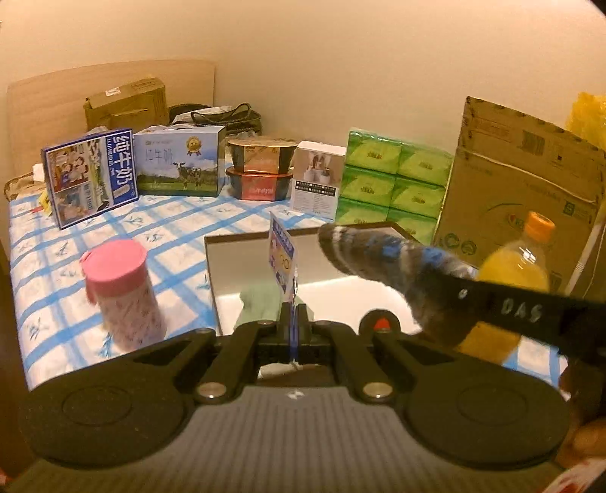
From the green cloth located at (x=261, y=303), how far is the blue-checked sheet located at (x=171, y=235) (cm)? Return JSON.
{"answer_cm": 34.9}

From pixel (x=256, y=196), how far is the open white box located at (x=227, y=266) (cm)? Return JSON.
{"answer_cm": 43.5}

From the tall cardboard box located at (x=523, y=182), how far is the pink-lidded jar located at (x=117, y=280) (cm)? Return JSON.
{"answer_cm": 75.2}

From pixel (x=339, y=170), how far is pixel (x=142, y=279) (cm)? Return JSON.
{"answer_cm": 54.6}

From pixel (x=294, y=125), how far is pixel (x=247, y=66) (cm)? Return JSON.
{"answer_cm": 51.0}

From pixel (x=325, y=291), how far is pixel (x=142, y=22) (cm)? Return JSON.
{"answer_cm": 170.6}

